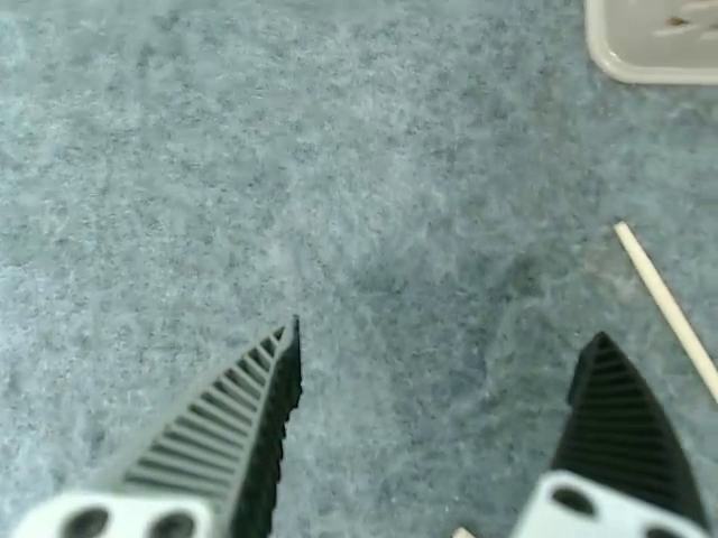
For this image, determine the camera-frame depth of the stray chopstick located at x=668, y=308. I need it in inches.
About 7.1 in
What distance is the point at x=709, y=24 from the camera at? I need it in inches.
About 7.4 in
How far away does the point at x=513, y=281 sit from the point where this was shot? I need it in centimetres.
About 18.2 cm
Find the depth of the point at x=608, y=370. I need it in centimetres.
About 10.1 cm
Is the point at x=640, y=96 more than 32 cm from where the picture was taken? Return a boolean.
False
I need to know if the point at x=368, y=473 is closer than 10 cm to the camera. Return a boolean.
False
